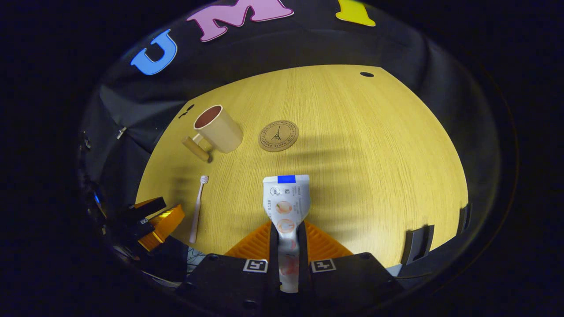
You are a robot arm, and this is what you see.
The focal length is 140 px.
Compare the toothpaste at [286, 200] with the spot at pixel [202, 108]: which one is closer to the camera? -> The toothpaste at [286, 200].
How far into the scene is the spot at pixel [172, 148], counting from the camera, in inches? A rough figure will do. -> Roughly 17 in.
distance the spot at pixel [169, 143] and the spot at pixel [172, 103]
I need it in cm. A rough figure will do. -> Roughly 38 cm.
